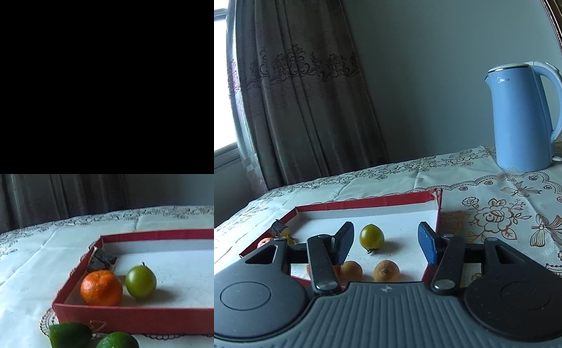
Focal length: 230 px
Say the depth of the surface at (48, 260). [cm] Approx. 40.5 centimetres
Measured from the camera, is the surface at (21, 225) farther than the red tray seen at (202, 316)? Yes
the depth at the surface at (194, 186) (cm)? Approx. 111.7 centimetres
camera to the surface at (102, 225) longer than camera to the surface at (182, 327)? Yes
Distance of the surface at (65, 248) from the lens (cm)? Approx. 44.3 centimetres
